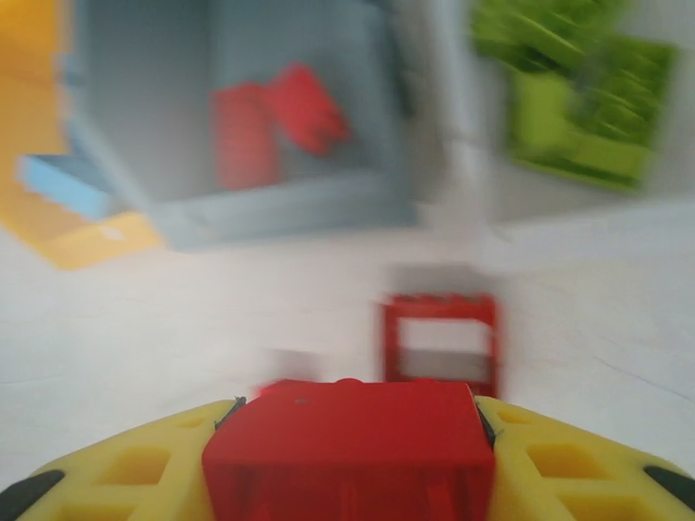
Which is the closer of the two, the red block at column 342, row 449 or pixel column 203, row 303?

The red block at column 342, row 449 sits closer.

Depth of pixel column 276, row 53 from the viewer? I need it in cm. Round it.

Estimated at 29 centimeters.

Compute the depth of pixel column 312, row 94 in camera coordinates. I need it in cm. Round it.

The depth is 25 centimeters.

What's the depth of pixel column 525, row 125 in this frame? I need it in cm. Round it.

The camera is 19 centimeters from pixel column 525, row 125.

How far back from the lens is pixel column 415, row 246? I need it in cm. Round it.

It's 26 centimeters away.

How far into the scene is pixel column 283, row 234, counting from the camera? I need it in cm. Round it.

Maybe 24 centimeters.

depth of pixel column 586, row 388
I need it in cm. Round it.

Close to 22 centimeters.

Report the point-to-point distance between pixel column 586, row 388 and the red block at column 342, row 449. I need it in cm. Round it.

Estimated: 20 centimeters.

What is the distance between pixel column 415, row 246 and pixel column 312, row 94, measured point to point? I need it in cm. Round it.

Roughly 11 centimeters in a straight line.

